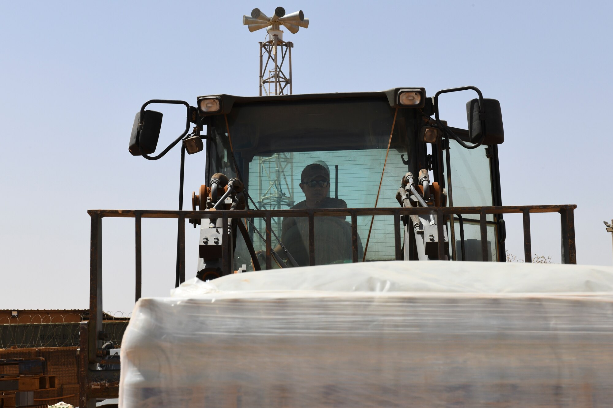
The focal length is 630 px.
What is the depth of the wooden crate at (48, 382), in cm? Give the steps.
Edge pixels: (39, 381), (57, 381)
Physical size ≈ 23.7 cm
Size in the image = 57 − 39 = 18 px
Distance = focal length × physical size / size in the image = 630 × 23.7 / 18 = 829.5 cm
